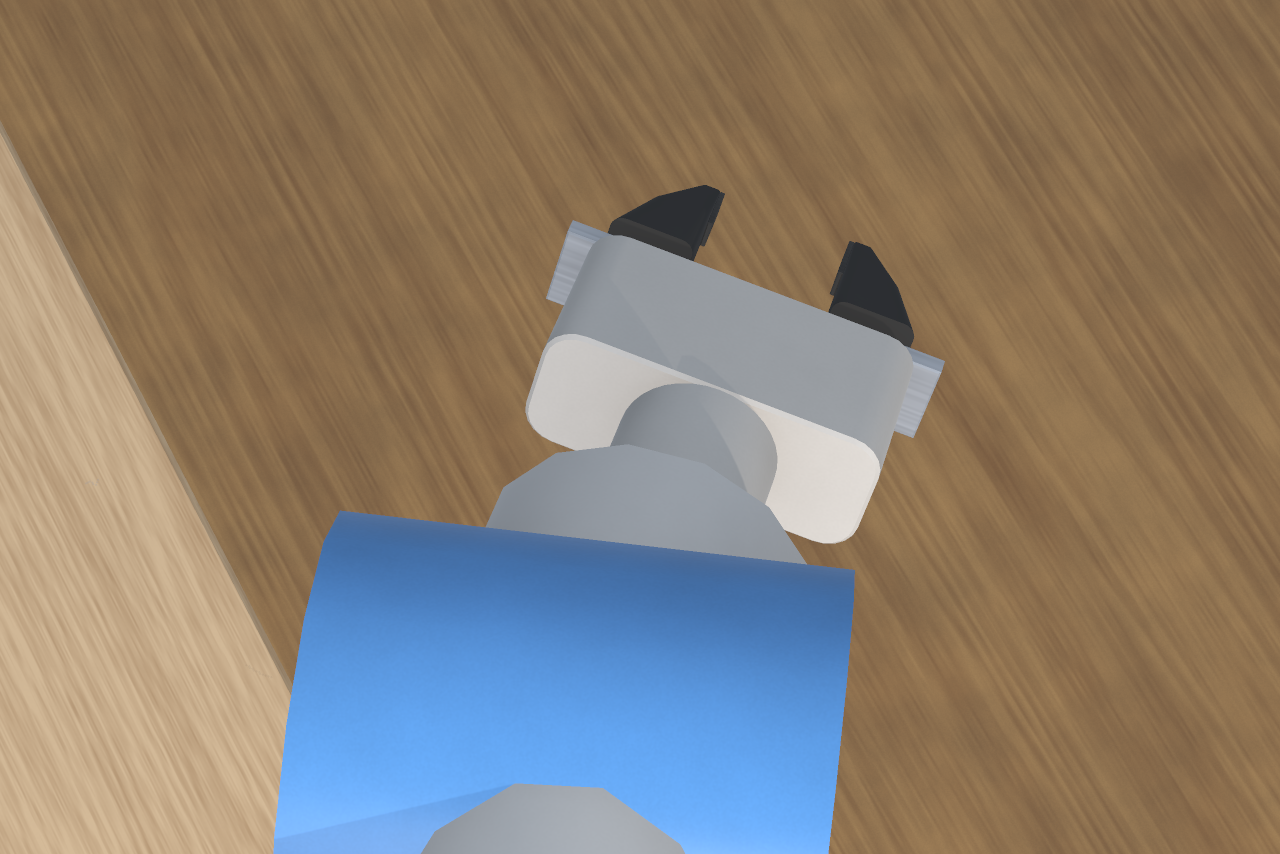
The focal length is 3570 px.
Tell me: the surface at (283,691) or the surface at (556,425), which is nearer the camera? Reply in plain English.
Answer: Weighing the surface at (283,691) against the surface at (556,425) for camera distance, the nearer is the surface at (556,425).
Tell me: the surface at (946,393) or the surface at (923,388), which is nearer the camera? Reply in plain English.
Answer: Weighing the surface at (946,393) against the surface at (923,388) for camera distance, the nearer is the surface at (923,388).
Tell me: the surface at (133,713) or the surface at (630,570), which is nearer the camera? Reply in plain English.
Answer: Weighing the surface at (133,713) against the surface at (630,570) for camera distance, the nearer is the surface at (630,570).
